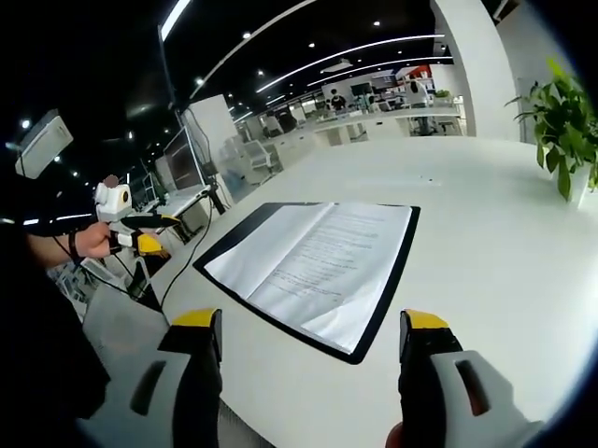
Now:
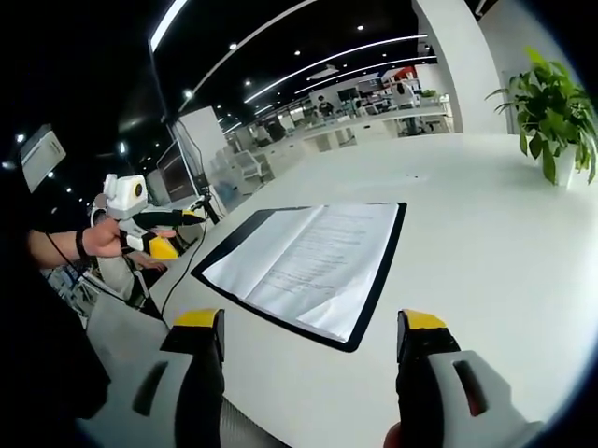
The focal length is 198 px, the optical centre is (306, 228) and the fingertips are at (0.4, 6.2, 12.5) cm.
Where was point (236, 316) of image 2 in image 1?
[238, 315]
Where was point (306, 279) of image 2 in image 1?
[313, 282]
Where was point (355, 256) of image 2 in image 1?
[366, 261]
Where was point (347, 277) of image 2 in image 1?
[356, 284]
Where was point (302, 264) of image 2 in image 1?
[308, 266]
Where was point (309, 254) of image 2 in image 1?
[317, 255]
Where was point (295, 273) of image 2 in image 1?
[301, 275]
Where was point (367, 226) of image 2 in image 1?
[379, 229]
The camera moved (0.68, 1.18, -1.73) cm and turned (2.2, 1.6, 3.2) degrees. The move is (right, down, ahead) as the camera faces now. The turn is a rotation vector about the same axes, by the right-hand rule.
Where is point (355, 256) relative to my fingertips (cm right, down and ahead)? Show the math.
Same point in image 1: (366, 261)
Lens distortion: small
With the camera's turn undone = (366, 261) rotated by (-2.2, -1.6, -3.2) degrees = (362, 265)
Parallax in y = 265 − 256 = 9 px, too small to triangulate
Depth by eye ≈ 30.1 cm
Right of the camera ≈ 7.7 cm
Down from the camera ≈ 4.4 cm
Offset = (right, down, depth) − fingertips = (7.7, 4.4, 30.1) − (0.4, 6.2, 12.5) = (7.3, -1.8, 17.6) cm
Between the fingers? no
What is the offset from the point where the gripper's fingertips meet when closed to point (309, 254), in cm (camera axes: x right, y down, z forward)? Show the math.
Same point in image 1: (317, 255)
Lens distortion: small
With the camera's turn undone = (317, 255) rotated by (-2.2, -1.6, -3.2) degrees = (313, 262)
Parallax in y = 262 − 254 = 8 px, too small to triangulate
Depth by eye ≈ 34.7 cm
Right of the camera = (x − centre x) × depth / focal length = (309 − 306) × 34.7 / 198 = 0.5 cm
Down from the camera = (y − centre y) × depth / focal length = (254 − 228) × 34.7 / 198 = 4.6 cm
Offset = (right, down, depth) − fingertips = (0.5, 4.6, 34.7) − (0.4, 6.2, 12.5) = (0.1, -1.6, 22.2) cm
Between the fingers? no
